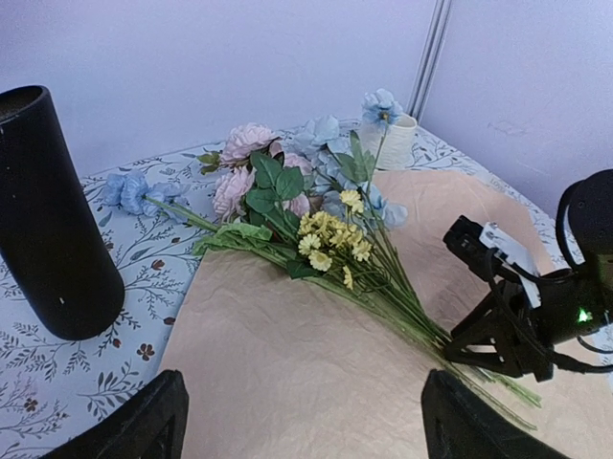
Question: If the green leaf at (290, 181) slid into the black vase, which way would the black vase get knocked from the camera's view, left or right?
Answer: left

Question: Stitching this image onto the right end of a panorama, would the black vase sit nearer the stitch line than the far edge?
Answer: yes

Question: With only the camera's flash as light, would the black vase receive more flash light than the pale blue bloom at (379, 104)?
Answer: yes

